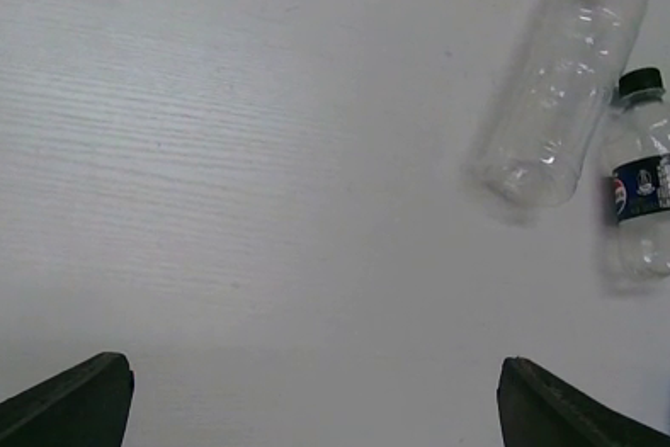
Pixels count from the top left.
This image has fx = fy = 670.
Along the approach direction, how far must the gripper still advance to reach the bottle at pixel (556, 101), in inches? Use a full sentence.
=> The axial distance from the jaws to the bottle at pixel (556, 101) is 11.5 inches.
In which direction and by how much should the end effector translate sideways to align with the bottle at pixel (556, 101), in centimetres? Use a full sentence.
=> Lining my fingers up with the bottle at pixel (556, 101) takes a sideways move of 14.8 centimetres right.
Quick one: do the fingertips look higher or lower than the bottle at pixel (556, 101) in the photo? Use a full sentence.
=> The fingertips are lower in the photo.
